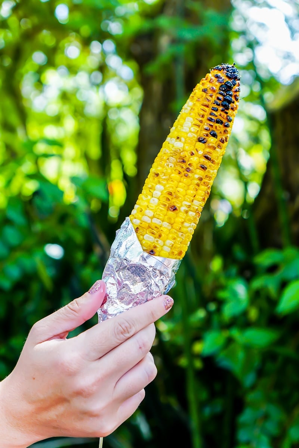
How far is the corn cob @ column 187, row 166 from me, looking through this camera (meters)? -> Looks like 0.463 meters.
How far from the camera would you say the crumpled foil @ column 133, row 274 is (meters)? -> Around 0.451 meters.
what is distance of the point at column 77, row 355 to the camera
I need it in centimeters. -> Around 42.2 centimeters.
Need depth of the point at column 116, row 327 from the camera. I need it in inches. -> Looks like 16.8 inches.
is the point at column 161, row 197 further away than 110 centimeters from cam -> No.
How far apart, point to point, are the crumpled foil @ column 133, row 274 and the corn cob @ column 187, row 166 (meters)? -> Approximately 0.092 meters.
